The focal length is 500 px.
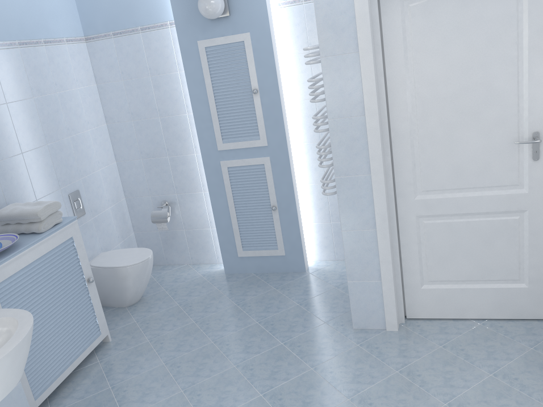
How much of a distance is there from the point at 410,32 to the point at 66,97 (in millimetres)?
2574

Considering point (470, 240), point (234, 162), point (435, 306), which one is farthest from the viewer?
point (234, 162)

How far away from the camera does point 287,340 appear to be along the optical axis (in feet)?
10.4

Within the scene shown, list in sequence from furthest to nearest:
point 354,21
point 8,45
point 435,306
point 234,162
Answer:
point 234,162
point 8,45
point 435,306
point 354,21

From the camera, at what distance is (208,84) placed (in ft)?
12.2

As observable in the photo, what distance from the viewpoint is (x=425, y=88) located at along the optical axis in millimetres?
2693

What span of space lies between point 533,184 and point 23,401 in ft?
9.58

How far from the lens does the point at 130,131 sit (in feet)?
13.9

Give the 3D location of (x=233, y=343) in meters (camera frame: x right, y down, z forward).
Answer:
(-0.24, 0.89, 3.24)

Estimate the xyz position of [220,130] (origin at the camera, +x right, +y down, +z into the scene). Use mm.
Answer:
(-385, -555, 3814)

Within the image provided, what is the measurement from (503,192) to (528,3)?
0.97 meters

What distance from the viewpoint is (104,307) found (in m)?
4.00

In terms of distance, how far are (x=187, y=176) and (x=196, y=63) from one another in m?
0.99

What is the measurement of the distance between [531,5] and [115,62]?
3.02m

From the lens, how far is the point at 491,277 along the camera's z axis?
2.95 metres

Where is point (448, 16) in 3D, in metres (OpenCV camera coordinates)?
(0.90, -0.95, 2.55)

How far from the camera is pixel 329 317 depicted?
3.35 m

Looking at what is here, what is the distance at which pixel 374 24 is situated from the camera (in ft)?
8.55

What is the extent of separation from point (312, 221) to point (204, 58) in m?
1.52

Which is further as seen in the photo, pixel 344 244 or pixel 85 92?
pixel 85 92

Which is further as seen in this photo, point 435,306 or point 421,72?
point 435,306

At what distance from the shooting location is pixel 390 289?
2998 millimetres

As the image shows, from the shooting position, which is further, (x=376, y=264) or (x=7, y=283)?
(x=376, y=264)
